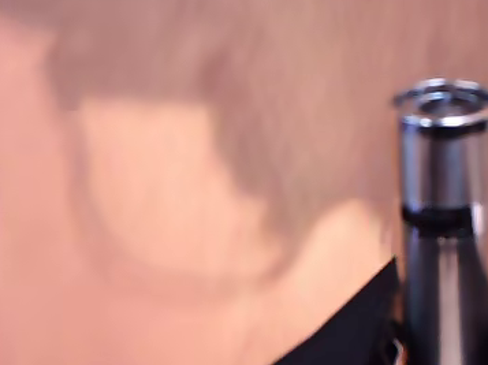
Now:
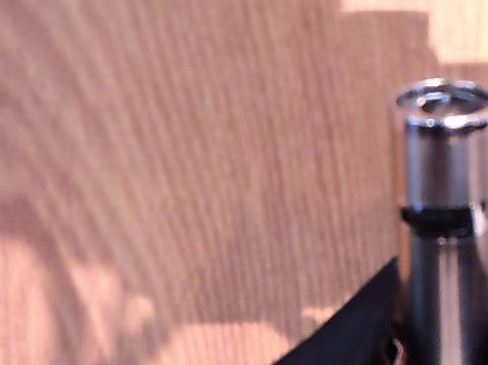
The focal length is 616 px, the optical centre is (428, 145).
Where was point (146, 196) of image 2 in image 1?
[326, 55]
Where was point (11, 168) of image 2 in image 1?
[215, 25]
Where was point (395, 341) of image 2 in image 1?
on the gripper
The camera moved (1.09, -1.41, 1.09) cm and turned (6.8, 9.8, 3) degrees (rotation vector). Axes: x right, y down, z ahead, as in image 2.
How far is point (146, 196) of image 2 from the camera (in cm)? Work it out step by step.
Same point in image 1: (326, 55)
Lens distortion: small
Without the rotation = (326, 55) rotated by (-6.8, -9.8, -3) degrees = (212, 135)
Parallax in x = 212 - 146 = 66 px
Pixels from centre = 212 - 428 = -216 px
Depth = (focal length * move right - pixels from centre * move ahead) / parallax = (616 * 1.09 - (-216) * 1.09) / 66 = (671.44 - (-235.44)) / 66 = 906.88 / 66 = 13.7 cm
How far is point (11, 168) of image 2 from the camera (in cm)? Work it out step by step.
Same point in image 1: (215, 25)
Lens distortion: small
Without the rotation = (215, 25) rotated by (-6.8, -9.8, -3) degrees = (88, 108)
Parallax in x = 88 - 11 = 77 px
Pixels from centre = 88 - 428 = -340 px
Depth = (focal length * move right - pixels from centre * move ahead) / parallax = (616 * 1.09 - (-340) * 1.09) / 77 = (671.44 - (-370.6)) / 77 = 1042.04 / 77 = 13.5 cm
